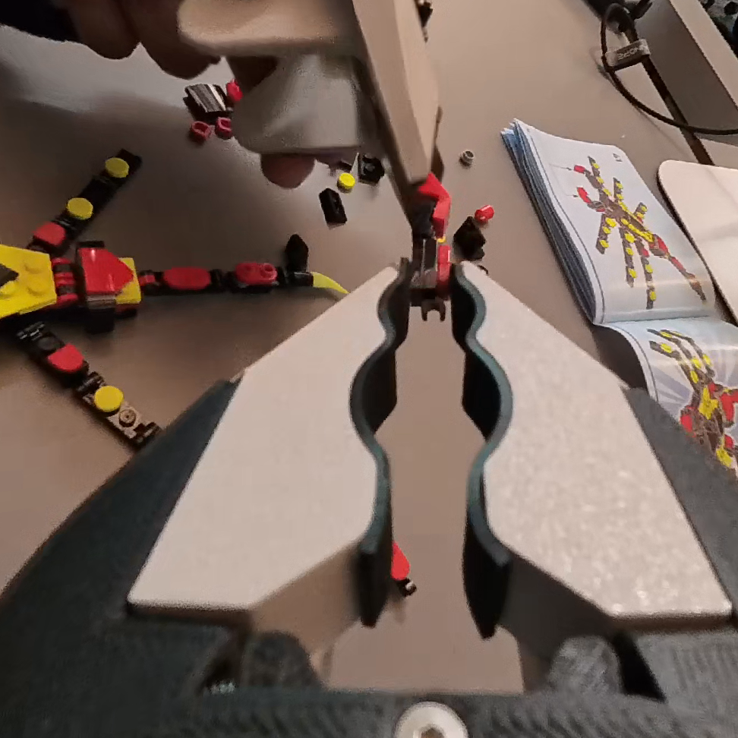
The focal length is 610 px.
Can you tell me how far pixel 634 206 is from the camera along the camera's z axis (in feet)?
1.16

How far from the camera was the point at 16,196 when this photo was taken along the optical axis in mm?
224

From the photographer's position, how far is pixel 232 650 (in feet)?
0.21

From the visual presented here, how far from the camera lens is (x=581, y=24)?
0.46 meters

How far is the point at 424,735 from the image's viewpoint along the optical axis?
0.06m

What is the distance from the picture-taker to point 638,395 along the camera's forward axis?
0.293ft
